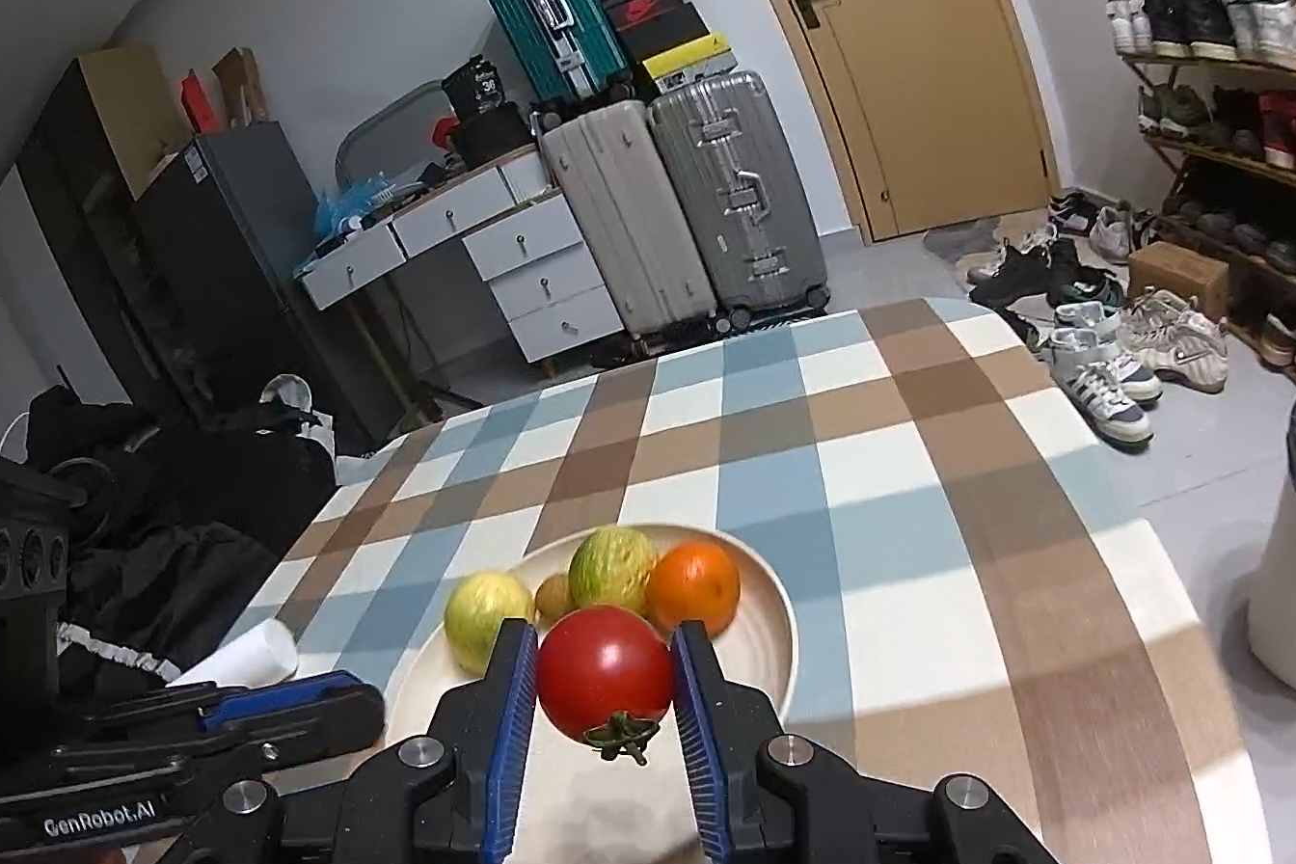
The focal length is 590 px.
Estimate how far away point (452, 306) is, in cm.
225.9
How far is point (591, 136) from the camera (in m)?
1.449
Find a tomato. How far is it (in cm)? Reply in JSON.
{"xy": [606, 674], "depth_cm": 11.7}
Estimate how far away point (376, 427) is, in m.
2.203
